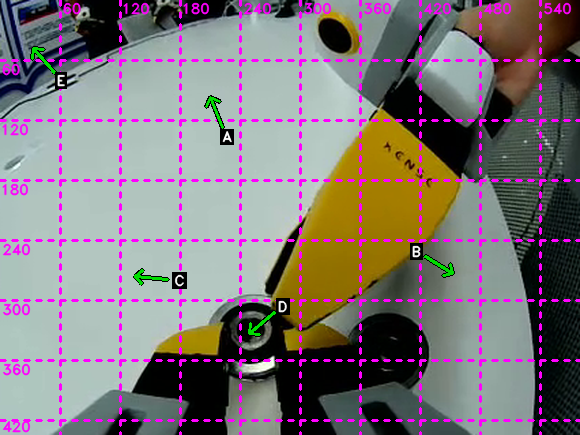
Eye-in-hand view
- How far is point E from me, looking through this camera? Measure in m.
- 1.17m
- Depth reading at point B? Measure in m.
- 0.17m
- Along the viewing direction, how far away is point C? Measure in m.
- 0.17m
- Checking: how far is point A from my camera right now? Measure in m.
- 0.37m
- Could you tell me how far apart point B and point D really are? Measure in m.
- 0.13m
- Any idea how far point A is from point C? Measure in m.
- 0.30m
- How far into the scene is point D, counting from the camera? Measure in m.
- 0.13m
